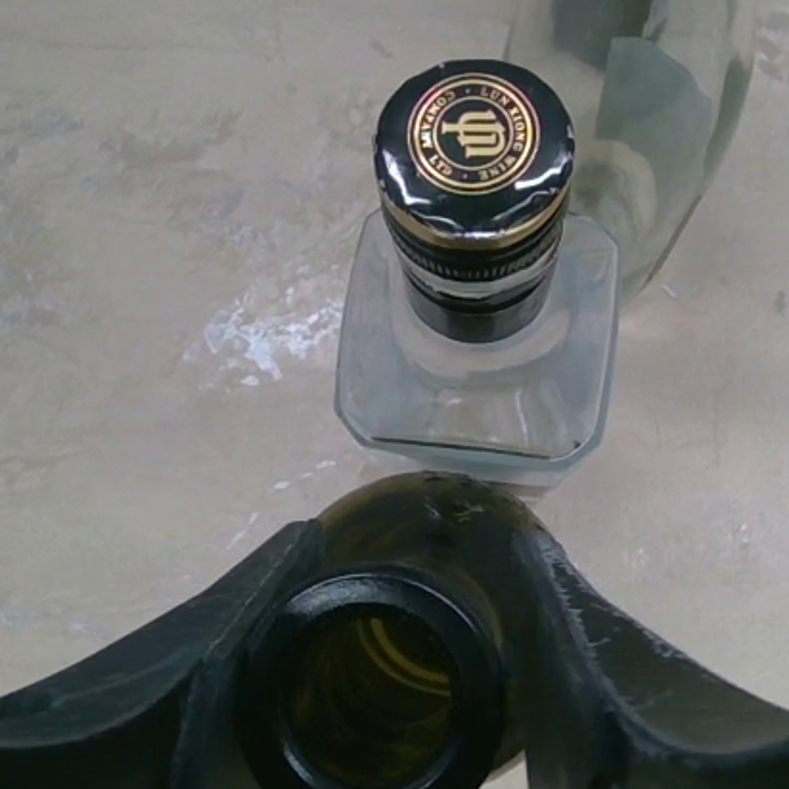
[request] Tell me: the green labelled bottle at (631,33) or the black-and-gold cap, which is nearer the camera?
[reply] the black-and-gold cap
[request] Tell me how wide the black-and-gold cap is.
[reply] 0.027m
